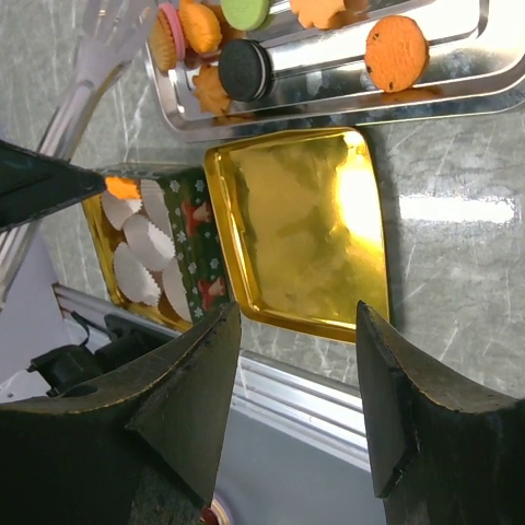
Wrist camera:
L/R offset to the orange flower cookie seen at (396, 57) from the tips? Use a full sentence.
Relative to the jaws, the side-to-side position of the orange flower cookie seen at (396, 57) is 6 centimeters to the right.

sideways offset the metal utensil seen at (117, 30) vs gripper
Use a full sentence.
Laterally, the metal utensil seen at (117, 30) lies away from the gripper tips by 14 centimeters to the left.

Measured only along the gripper's pointing direction, how far away from the fingertips is the metal utensil seen at (117, 30)? Use a full sentence.
Along the gripper's pointing direction, the metal utensil seen at (117, 30) lies ahead of the fingertips by 24 centimeters.

How much distance separates the camera from the orange flower cookie seen at (396, 57)? Use a full sentence.
As far as I can tell, the orange flower cookie seen at (396, 57) is 26 centimeters from the camera.

